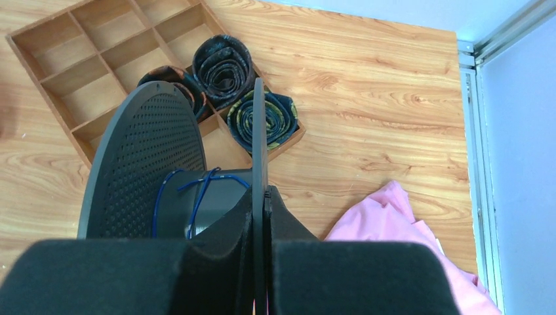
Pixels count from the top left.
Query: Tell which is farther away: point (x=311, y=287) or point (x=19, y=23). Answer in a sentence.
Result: Of point (x=311, y=287) and point (x=19, y=23), the one sitting further away is point (x=19, y=23).
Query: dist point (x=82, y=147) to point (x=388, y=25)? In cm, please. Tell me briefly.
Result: The Euclidean distance from point (x=82, y=147) to point (x=388, y=25) measures 53.4 centimetres.
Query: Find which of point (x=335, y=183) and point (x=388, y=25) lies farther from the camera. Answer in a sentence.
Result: Seen from the camera, of point (x=335, y=183) and point (x=388, y=25) the further one is point (x=388, y=25).
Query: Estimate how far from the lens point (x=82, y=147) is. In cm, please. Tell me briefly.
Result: The image puts point (x=82, y=147) at a depth of 36.3 centimetres.
